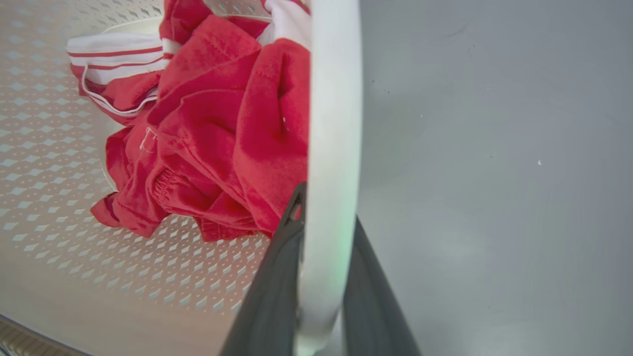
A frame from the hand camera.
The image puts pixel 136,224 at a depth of 208 mm.
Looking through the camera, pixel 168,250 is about 211 mm away.
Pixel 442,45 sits 199 mm from the camera.
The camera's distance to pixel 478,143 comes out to 211 mm.
